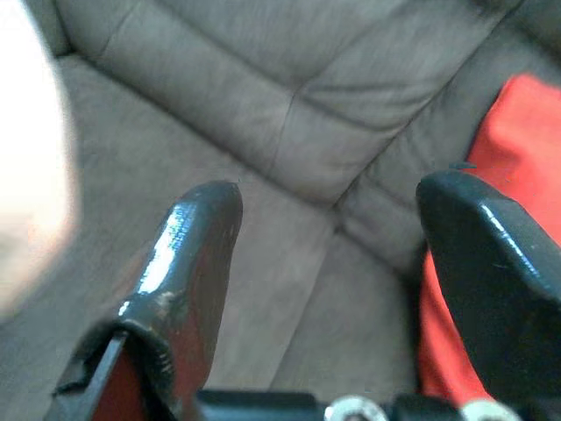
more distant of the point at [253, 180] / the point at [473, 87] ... the point at [253, 180]
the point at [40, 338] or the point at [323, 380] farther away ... the point at [323, 380]
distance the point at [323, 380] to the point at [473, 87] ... 38.5 centimetres
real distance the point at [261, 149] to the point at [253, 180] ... 4.6 centimetres
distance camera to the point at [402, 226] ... 50.0 centimetres
